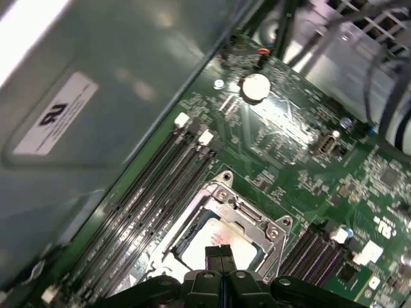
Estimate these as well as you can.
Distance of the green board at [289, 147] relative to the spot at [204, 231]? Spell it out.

nine centimetres

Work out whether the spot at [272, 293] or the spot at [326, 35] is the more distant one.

the spot at [326, 35]

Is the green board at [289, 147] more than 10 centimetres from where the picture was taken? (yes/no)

yes

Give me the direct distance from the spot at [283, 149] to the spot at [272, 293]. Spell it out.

eleven centimetres

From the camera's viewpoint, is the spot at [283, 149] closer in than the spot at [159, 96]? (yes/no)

no

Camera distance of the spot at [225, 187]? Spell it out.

nineteen centimetres

